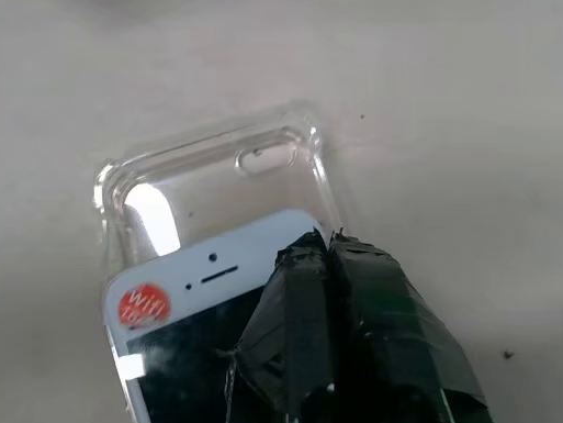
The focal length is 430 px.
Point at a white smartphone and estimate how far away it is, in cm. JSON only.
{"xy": [183, 341], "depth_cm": 9.4}
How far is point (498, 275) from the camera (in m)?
0.106
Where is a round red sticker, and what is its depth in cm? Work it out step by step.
Location: (142, 303)
Edges: (117, 311), (168, 298)
Span in the image = √((168 - 117)² + (311 - 298)²) = 53 px
True span ≈ 1.1 cm
Distance from the camera = focal length · true span / span in the image = 430 · 1.1 / 53 = 8.9 cm
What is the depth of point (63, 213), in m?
0.107
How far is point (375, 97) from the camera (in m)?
0.117
